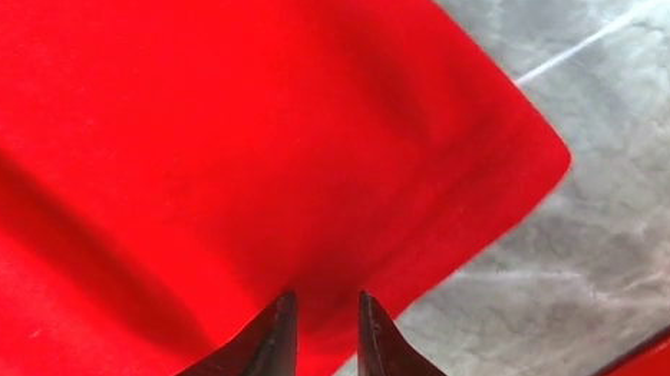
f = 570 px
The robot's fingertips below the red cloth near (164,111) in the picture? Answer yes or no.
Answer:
Yes.
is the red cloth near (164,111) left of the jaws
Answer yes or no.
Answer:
yes
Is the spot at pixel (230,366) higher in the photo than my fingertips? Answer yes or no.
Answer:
No.
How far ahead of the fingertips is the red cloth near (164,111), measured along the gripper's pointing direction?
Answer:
0.5 in more.
